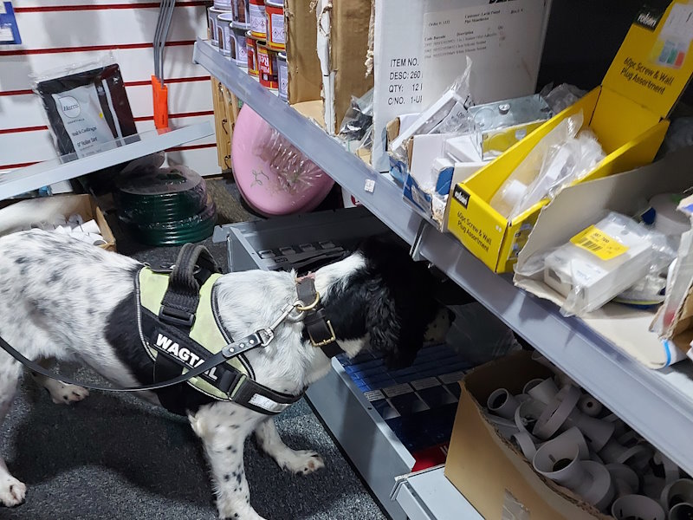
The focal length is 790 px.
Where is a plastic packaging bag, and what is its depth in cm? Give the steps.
Location: (601, 263)
Edges: (523, 275), (665, 238)
Apparent size = sqrt((665 - 523)^2 + (275 - 238)^2) = 147 px
Physical size: about 16.8 cm
Distance from the camera = focal length * physical size / apparent size = 790 * 16.8 / 147 = 90.3 cm
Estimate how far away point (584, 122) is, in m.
1.04
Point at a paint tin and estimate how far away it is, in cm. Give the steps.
Location: (282, 75)
Edges: (281, 52), (285, 100)
Apparent size = sqrt((285 - 281)^2 + (100 - 52)^2) = 48 px
Physical size: about 9.1 cm
Distance from the camera = focal length * physical size / apparent size = 790 * 9.1 / 48 = 149.8 cm
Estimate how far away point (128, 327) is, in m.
1.37
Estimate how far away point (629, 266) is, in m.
0.89
